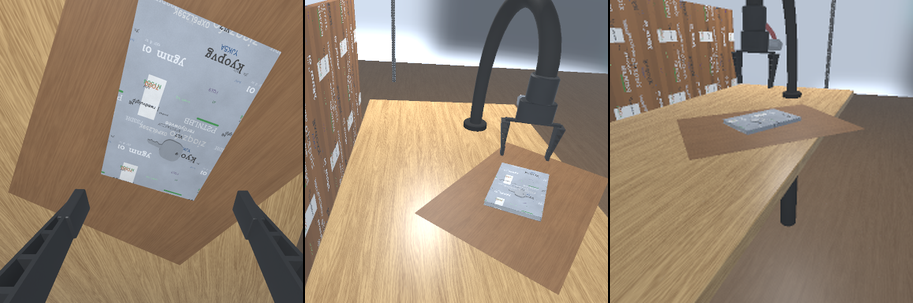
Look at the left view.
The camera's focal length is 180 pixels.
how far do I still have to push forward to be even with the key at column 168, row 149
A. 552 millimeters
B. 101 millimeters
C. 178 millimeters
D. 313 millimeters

B

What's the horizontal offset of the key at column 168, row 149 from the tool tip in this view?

right: 8 millimeters

